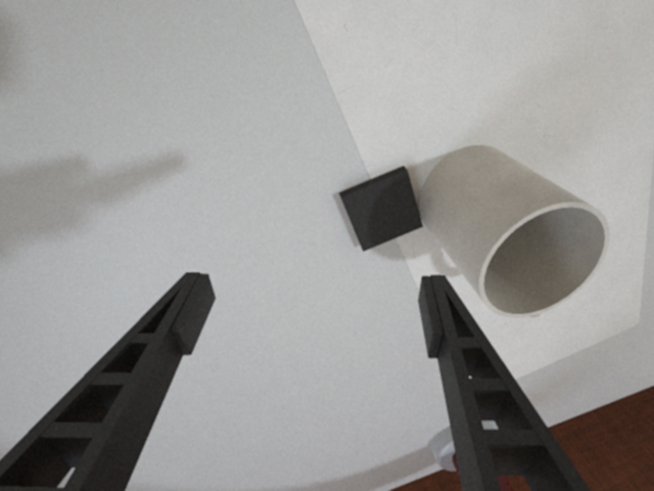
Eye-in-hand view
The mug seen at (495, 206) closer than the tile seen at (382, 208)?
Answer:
yes
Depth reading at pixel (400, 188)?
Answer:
Close to 26.1 cm.
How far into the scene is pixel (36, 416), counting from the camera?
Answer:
About 33.8 cm from the camera.
